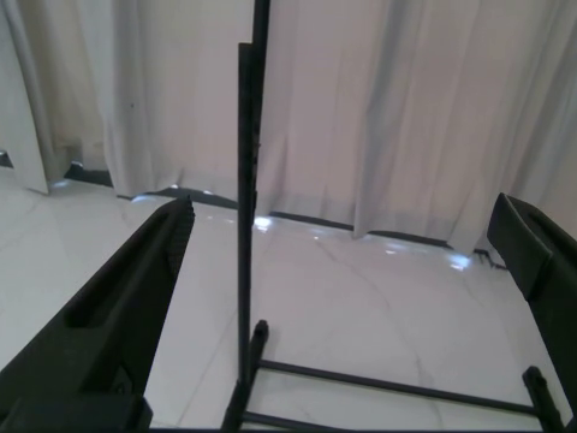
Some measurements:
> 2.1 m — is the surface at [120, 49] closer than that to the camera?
yes
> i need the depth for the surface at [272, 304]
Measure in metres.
1.15 m
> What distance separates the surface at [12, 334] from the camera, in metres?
0.99 m
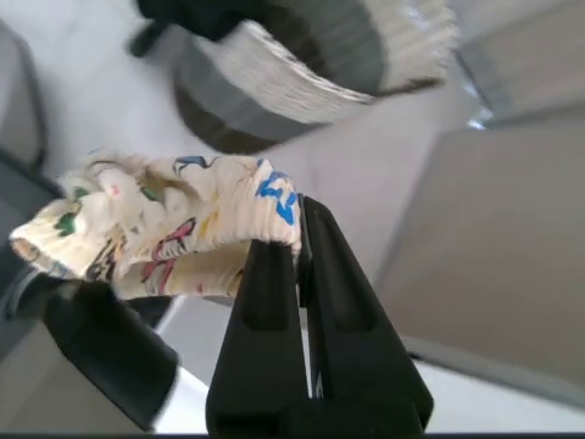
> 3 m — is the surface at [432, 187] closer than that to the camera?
yes
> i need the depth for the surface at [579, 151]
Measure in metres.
1.10 m
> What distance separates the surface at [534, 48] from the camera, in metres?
1.41 m
